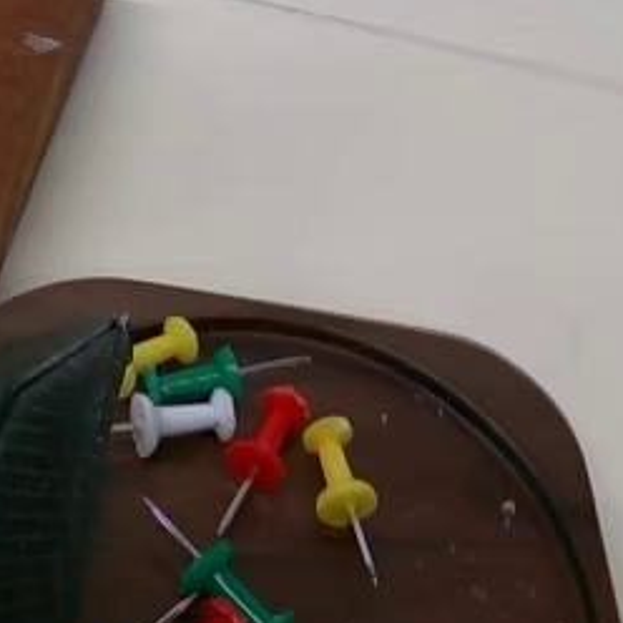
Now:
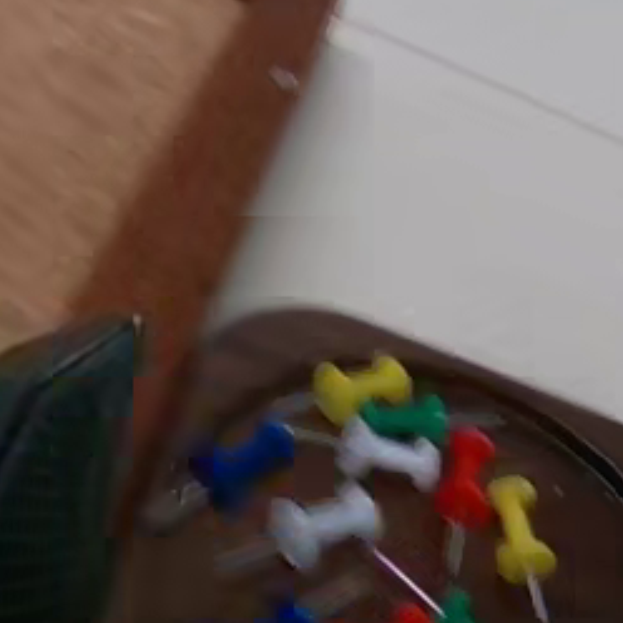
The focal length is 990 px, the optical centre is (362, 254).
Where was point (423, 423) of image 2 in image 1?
[217, 378]
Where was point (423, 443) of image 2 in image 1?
[223, 401]
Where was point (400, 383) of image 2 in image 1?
[188, 341]
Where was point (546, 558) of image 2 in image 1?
[367, 497]
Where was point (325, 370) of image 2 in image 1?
hidden
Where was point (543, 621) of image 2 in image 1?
[369, 566]
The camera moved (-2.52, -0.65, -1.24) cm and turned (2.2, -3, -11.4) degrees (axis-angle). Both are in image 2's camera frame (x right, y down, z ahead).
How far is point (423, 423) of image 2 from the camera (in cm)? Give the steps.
Same point in image 1: (217, 378)
Lens distortion: small
Without the rotation = (217, 378) rotated by (-2.2, 3, 11.4) degrees = (243, 390)
Disparity in x = 243 - 423 = -180 px
Pixels from centre = 243 - 362 = -119 px
Depth = (focal length · move right - pixels from centre · move ahead) / disparity = (990 · (-2.52) - (-119) · (-1.24)) / (-180) = (-2494.8 - 147.56) / (-180) = -2642.36 / (-180) = 14.7 cm
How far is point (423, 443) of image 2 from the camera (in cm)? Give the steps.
Same point in image 1: (223, 401)
Lens distortion: small
Without the rotation = (223, 401) rotated by (-2.2, 3, 11.4) degrees = (245, 413)
Disparity in x = 245 - 423 = -178 px
Pixels from centre = 245 - 362 = -117 px
Depth = (focal length · move right - pixels from centre · move ahead) / disparity = (990 · (-2.52) - (-117) · (-1.24)) / (-178) = (-2494.8 - 145.08) / (-178) = -2639.88 / (-178) = 14.8 cm
